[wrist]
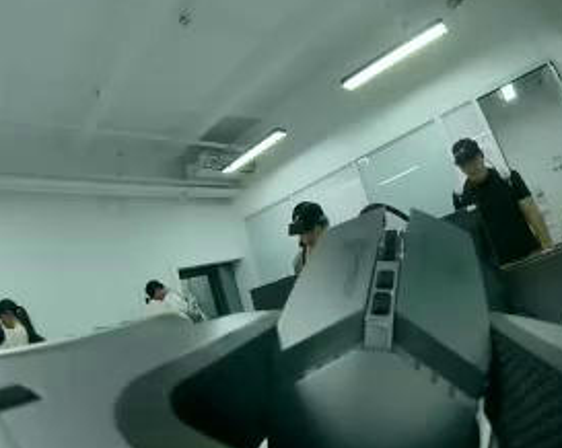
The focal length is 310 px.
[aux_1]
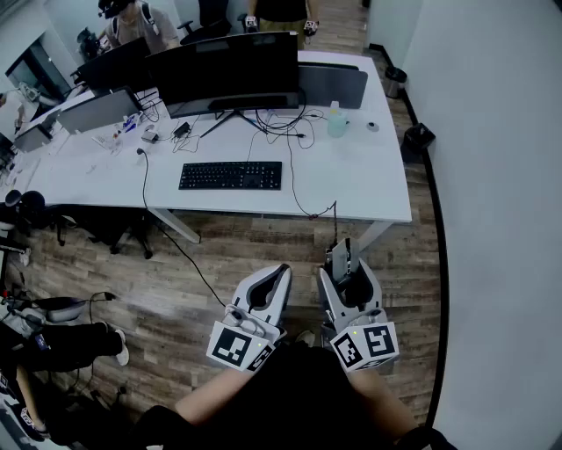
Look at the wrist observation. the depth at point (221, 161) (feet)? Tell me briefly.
Looks like 15.9ft.
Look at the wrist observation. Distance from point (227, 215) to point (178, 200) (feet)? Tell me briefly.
~2.9ft
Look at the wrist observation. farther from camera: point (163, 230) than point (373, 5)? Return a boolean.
true
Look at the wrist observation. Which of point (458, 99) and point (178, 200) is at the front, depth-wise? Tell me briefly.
Point (458, 99) is closer.
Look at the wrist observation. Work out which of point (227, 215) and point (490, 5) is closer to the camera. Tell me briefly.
Point (490, 5) is closer.
